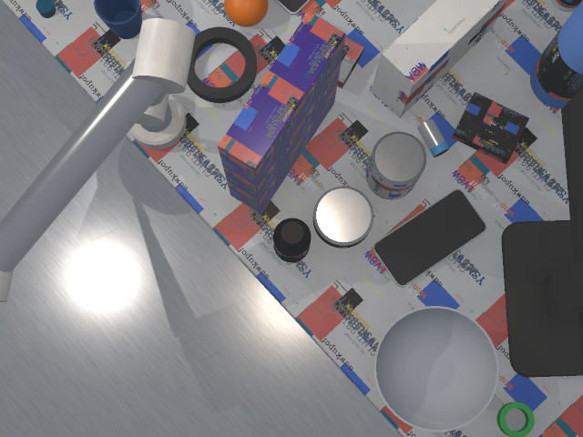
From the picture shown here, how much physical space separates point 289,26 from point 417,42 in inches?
9.84

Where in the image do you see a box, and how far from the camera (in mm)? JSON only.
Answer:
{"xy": [282, 113], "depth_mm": 1188}

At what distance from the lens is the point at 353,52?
148.0 cm

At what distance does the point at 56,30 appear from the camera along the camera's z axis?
151.1 cm

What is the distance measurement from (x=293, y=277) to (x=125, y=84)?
416mm

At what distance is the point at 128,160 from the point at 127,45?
763 mm

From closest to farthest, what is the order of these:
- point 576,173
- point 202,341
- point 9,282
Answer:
point 9,282 < point 576,173 < point 202,341

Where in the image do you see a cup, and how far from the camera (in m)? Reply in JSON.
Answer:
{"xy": [120, 14], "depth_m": 1.512}

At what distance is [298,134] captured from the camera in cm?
133.2

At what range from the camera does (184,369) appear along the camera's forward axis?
85.59 inches

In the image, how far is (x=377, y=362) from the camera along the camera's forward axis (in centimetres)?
138.2

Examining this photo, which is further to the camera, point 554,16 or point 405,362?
point 554,16

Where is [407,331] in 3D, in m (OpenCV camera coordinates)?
(0.161, 0.158, 1.419)

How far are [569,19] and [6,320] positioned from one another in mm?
1393

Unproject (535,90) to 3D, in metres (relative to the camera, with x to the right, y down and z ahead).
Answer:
(0.356, -0.187, 1.491)

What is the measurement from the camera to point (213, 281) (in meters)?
2.207

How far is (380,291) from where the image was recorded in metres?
1.448

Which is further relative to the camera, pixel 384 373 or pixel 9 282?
pixel 384 373

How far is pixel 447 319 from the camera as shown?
4.618 feet
